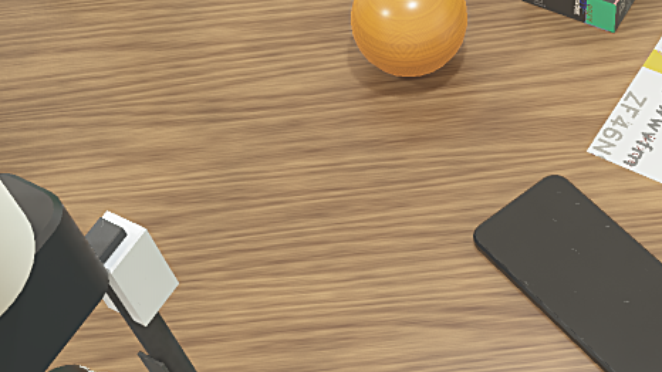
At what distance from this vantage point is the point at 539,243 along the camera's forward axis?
902mm

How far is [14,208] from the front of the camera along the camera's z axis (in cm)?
51.4

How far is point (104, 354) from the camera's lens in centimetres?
90.3

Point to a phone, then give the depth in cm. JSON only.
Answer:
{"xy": [600, 286], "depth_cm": 88.0}

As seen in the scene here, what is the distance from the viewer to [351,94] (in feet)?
3.272
